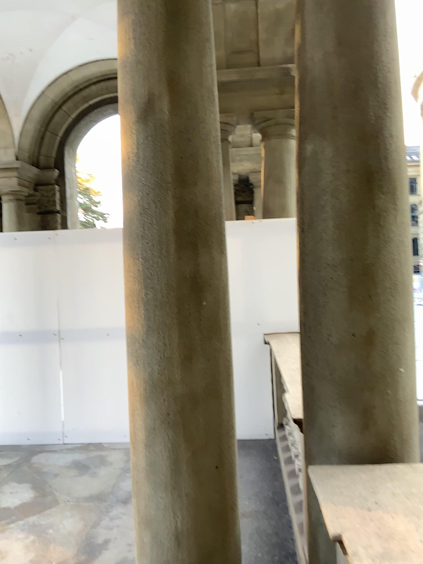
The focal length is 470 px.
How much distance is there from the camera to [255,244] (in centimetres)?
446

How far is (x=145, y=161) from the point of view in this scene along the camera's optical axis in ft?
5.40

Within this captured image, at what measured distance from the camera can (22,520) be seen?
10.4ft

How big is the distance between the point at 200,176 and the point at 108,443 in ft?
11.6

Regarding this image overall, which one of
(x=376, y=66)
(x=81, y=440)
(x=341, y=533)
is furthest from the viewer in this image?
(x=81, y=440)

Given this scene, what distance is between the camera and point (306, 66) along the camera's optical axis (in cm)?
165

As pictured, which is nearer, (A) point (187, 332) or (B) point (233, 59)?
(A) point (187, 332)

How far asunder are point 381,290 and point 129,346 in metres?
0.89

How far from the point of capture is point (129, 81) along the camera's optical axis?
168cm

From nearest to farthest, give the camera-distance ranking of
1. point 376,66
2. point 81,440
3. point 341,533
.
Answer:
1. point 341,533
2. point 376,66
3. point 81,440

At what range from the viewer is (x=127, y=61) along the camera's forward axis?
5.53 feet

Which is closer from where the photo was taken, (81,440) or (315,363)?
(315,363)

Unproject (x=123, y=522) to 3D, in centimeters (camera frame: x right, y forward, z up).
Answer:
(-58, 312, -165)

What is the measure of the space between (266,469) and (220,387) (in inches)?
95.4

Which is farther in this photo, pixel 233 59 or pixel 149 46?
pixel 233 59

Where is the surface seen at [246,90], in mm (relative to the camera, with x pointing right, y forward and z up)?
(353, 4562, 1810)

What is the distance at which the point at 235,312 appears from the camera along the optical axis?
4488 millimetres

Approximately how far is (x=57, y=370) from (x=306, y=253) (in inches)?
143

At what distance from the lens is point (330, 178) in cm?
161

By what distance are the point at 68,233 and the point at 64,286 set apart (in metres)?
0.53

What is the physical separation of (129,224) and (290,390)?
69.0 inches

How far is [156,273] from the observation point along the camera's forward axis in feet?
5.37

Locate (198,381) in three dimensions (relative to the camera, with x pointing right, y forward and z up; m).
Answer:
(-0.04, 1.64, -0.37)
